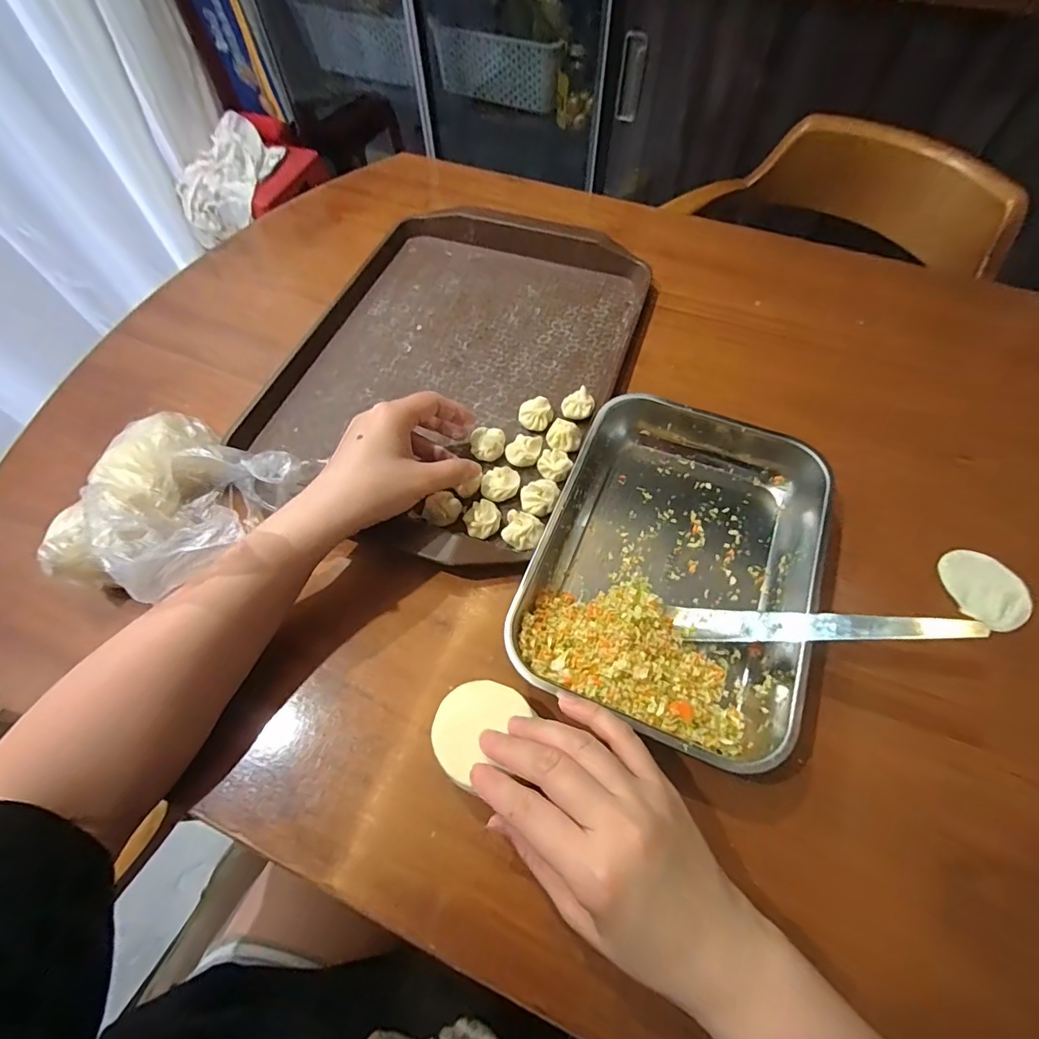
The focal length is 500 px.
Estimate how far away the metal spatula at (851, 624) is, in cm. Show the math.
Endpoints: (672, 624), (986, 626)
True span ≈ 20.1 cm
Apparent span = sqrt((986 - 672)^2 + (626 - 624)^2) = 314 px
Distance from the camera = focal length * true span / apparent span = 500 * 20.1 / 314 = 32.0 cm
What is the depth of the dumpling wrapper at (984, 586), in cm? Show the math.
Endpoints: (939, 558), (1027, 621)
True span ≈ 8.0 cm
Apparent span = sqrt((1027 - 939)^2 + (621 - 558)^2) = 108 px
Distance from the camera = focal length * true span / apparent span = 500 * 8.0 / 108 = 37.0 cm
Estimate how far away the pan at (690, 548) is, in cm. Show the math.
Endpoints: (778, 433), (646, 736)
True span ≈ 24.5 cm
Apparent span = sqrt((778 - 646)^2 + (736 - 433)^2) = 331 px
Distance from the camera = focal length * true span / apparent span = 500 * 24.5 / 331 = 37.0 cm
